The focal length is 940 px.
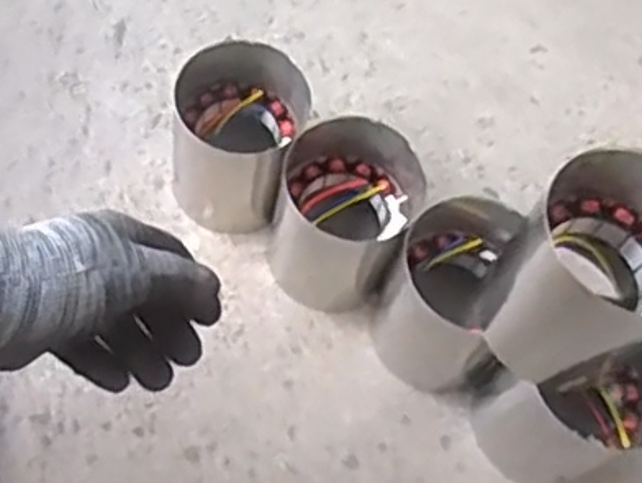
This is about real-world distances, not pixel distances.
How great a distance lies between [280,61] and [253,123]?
106 millimetres

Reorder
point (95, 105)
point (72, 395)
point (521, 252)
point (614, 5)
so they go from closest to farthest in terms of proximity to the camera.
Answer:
point (521, 252) → point (72, 395) → point (95, 105) → point (614, 5)

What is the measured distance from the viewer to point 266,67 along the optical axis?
83.7 centimetres

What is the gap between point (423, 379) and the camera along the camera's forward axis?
873mm

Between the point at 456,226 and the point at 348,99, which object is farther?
the point at 348,99

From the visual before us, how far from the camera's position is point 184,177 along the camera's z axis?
35.21 inches

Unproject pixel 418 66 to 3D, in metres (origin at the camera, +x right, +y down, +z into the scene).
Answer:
(0.107, -0.196, 1.038)

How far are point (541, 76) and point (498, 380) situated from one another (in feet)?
1.21

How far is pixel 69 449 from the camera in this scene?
32.53 inches

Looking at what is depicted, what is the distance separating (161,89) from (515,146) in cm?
38.1

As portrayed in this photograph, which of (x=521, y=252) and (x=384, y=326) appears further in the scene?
(x=384, y=326)

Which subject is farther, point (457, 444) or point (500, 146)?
point (500, 146)

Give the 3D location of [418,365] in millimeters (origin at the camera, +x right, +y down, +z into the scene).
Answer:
(85, 109, 869)

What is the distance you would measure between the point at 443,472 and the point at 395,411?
0.209 ft

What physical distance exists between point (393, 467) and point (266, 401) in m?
0.12

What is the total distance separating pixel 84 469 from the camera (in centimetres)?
82.2

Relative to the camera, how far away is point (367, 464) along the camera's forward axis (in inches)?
33.29

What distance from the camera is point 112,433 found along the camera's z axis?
83.8 cm

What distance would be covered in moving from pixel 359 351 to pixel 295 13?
0.39 meters

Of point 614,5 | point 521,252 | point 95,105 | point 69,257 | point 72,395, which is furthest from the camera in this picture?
point 614,5

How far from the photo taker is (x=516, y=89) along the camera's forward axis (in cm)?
103.7

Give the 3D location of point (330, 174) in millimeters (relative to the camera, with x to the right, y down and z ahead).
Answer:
(7, -63, 866)

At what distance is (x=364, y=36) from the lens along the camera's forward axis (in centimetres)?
103.7
